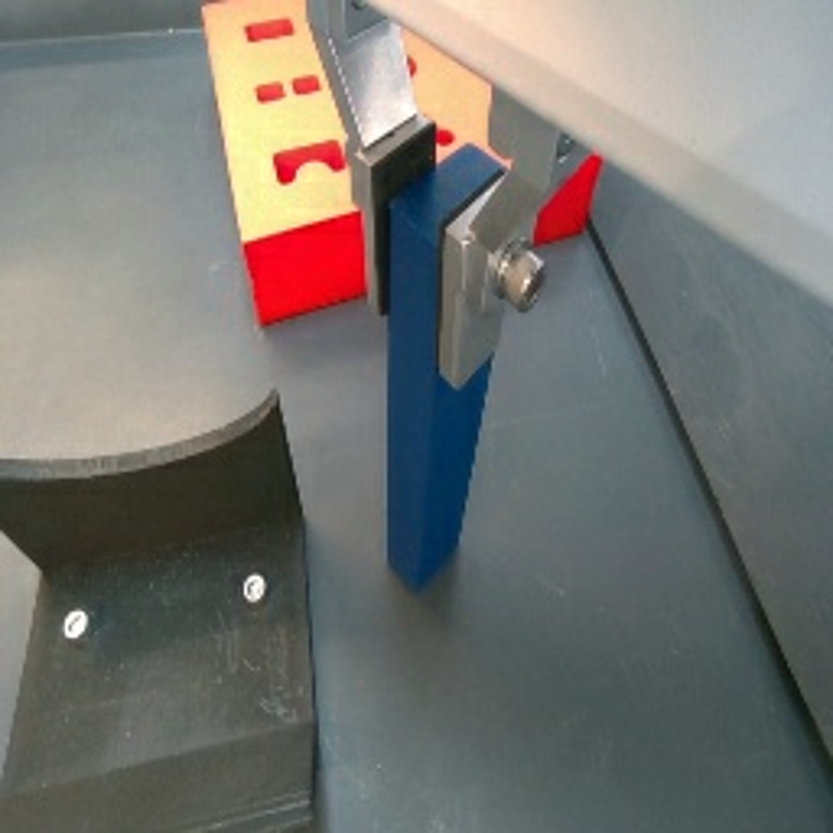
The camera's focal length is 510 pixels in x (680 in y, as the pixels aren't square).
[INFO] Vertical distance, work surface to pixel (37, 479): 6.1 centimetres
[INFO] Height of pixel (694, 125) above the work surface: 19.6 centimetres
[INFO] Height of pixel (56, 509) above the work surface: 4.4 centimetres
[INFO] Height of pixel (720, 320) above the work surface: 3.6 centimetres
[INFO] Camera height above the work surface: 22.9 centimetres
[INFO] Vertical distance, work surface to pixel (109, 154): 0.0 centimetres
